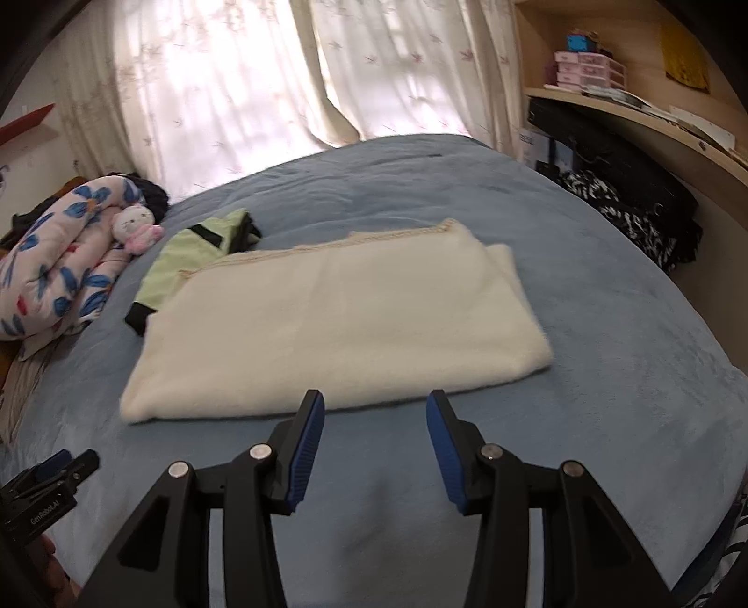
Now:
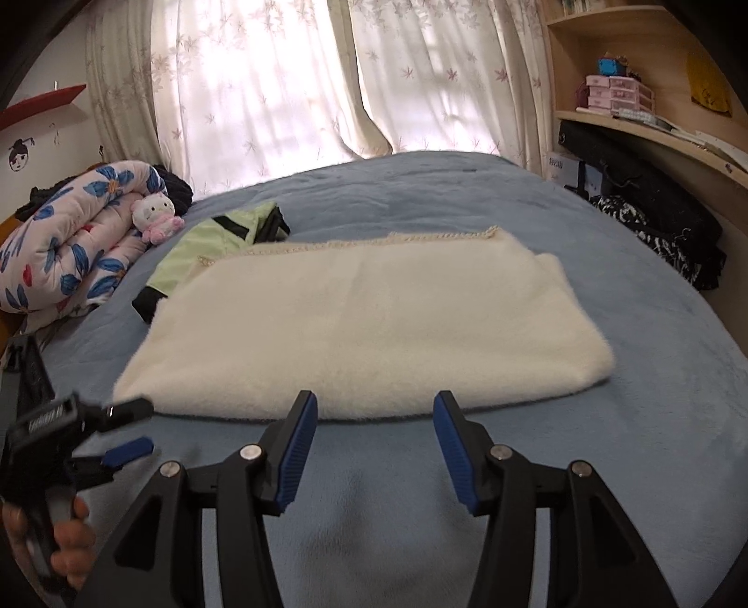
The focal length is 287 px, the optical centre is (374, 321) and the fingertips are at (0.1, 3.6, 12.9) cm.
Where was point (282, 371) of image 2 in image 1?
[258, 375]
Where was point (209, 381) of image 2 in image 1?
[199, 389]
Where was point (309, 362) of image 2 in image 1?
[279, 365]
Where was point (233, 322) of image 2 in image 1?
[214, 333]
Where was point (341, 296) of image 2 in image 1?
[305, 300]
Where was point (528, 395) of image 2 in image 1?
[465, 385]
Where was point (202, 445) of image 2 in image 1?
[199, 446]
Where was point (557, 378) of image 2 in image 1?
[493, 369]
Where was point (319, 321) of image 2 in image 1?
[286, 327]
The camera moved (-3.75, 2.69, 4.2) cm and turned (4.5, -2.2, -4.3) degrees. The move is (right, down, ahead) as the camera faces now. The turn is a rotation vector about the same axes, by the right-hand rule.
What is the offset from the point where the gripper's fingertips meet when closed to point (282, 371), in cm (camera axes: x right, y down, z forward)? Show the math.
Same point in image 1: (258, 375)
Lens distortion: too large to triangulate
Depth ≈ 24.0 cm
Right of the camera ≈ -8.1 cm
Down from the camera ≈ 4.3 cm
From the fingertips = (right, down, depth) - fingertips = (-8.1, 4.3, 24.0) - (0.1, 3.6, 12.9) = (-8.2, 0.7, 11.1) cm
Between the fingers? no
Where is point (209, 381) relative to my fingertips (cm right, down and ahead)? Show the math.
Same point in image 1: (199, 389)
Lens distortion: too large to triangulate
Depth ≈ 24.3 cm
Right of the camera ≈ -16.3 cm
Down from the camera ≈ 5.8 cm
From the fingertips = (right, down, depth) - fingertips = (-16.3, 5.8, 24.3) - (0.1, 3.6, 12.9) = (-16.4, 2.2, 11.4) cm
Between the fingers? no
